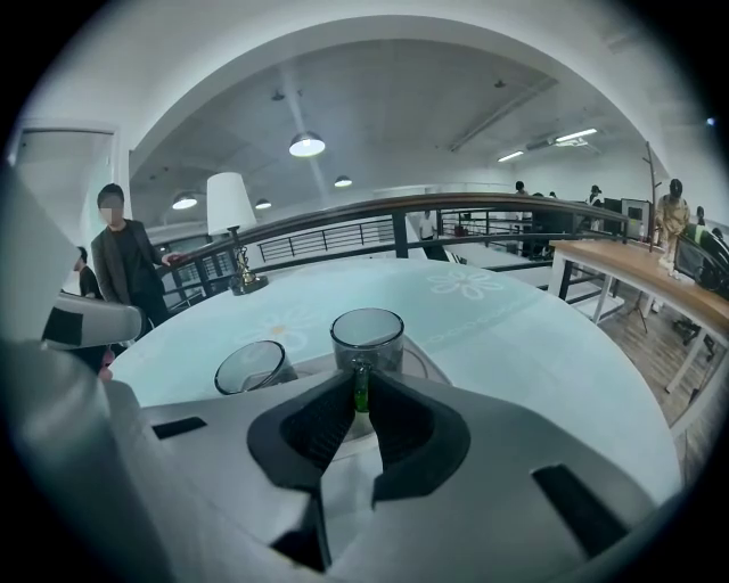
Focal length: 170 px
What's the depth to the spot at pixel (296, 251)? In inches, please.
Roughly 223.0 in.
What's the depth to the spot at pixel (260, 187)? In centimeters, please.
Somewhere near 450.0 cm.
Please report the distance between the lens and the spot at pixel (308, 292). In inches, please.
The spot at pixel (308, 292) sits about 16.2 in away.
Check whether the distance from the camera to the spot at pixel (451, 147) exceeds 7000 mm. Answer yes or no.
no
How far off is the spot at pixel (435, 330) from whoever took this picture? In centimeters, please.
About 21.1 cm from the camera.
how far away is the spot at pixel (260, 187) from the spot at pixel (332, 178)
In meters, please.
That's roughly 2.313 m.
